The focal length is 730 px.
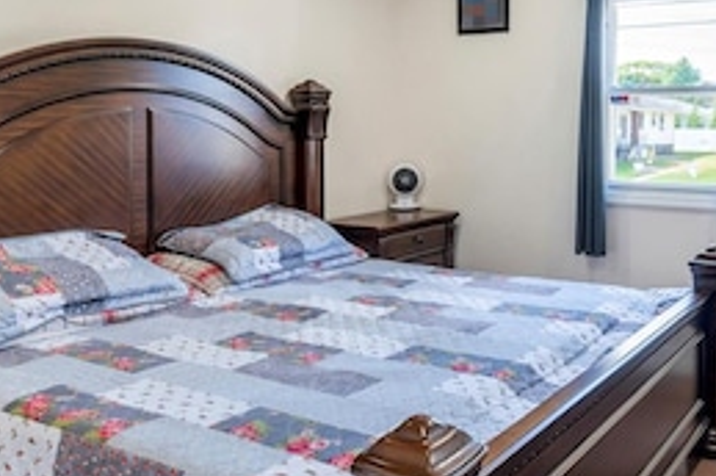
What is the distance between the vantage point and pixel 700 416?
2.83m

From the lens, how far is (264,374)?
7.37 feet

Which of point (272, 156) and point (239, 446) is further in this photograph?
point (272, 156)

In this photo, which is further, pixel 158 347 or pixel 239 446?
pixel 158 347

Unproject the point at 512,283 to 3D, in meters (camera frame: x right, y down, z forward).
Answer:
(0.68, 0.19, 3.15)

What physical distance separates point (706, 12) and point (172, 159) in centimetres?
278

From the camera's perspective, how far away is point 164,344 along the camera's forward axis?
2610 mm

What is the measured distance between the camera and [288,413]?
6.37ft

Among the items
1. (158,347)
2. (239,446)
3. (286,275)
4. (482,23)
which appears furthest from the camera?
(482,23)

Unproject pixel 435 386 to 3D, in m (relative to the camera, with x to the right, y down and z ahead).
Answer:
(0.23, 0.39, 2.06)

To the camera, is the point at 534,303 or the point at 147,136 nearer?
the point at 534,303

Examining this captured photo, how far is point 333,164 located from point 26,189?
167cm

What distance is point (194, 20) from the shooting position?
146 inches

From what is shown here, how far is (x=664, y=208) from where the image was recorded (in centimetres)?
375

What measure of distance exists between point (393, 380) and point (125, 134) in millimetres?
1924

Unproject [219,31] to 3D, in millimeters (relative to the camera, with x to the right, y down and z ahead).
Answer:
(-655, -1049, 3809)

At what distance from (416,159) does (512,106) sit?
82cm

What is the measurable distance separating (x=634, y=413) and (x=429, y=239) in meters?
2.24

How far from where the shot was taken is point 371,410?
1.92 meters

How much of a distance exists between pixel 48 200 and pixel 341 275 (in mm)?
1199

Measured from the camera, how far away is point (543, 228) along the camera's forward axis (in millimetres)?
4286

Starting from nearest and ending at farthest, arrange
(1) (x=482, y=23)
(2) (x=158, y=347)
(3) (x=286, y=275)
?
(2) (x=158, y=347) → (3) (x=286, y=275) → (1) (x=482, y=23)

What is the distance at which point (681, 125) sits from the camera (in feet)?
12.0
